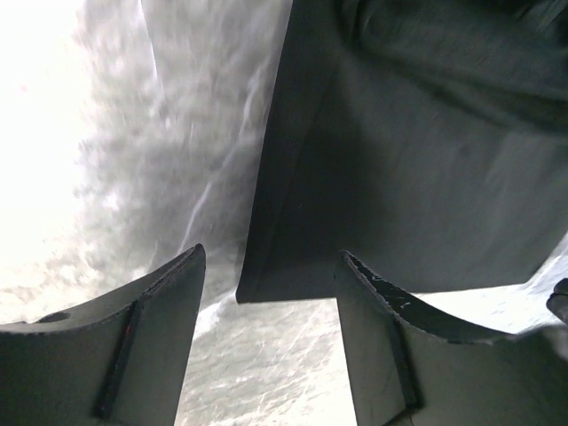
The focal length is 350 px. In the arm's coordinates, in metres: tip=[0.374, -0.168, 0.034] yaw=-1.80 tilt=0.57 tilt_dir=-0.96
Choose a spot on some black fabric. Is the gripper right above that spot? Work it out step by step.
Black fabric: at (414, 151)
Where the gripper would land: (254, 234)
Error right in the image: about 0.086 m
Error up in the image: about 0.032 m
Image right, in the arm's axes = (cos(yaw), sin(yaw)) = (cos(-1.80), sin(-1.80)) = (-0.227, -0.974)
Image up, in the arm's axes = (-sin(yaw), cos(yaw)) = (0.974, -0.227)
Move = error right * image right + error up * image up = 0.086 * (-0.227, -0.974) + 0.032 * (0.974, -0.227) = (0.012, -0.091) m
Goal = tip + move = (0.374, -0.168) + (0.012, -0.091) = (0.386, -0.259) m
Length of the move = sqrt(0.012^2 + (-0.091)^2) = 0.092 m
Lined up (within 0.02 m)? 0.092 >= 0.02, so no
